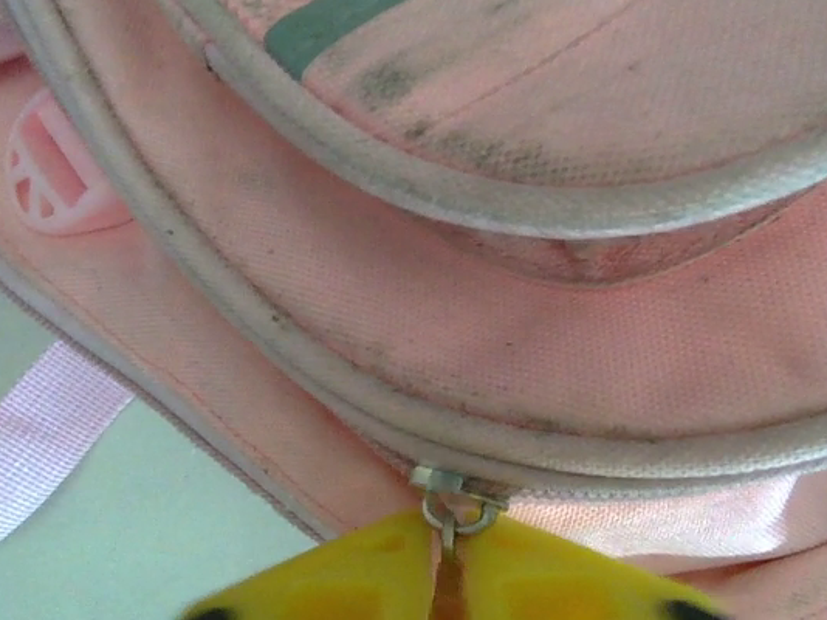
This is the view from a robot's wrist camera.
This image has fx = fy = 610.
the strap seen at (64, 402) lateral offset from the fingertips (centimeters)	left 11
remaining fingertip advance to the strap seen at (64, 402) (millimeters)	71
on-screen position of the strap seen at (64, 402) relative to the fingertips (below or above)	above
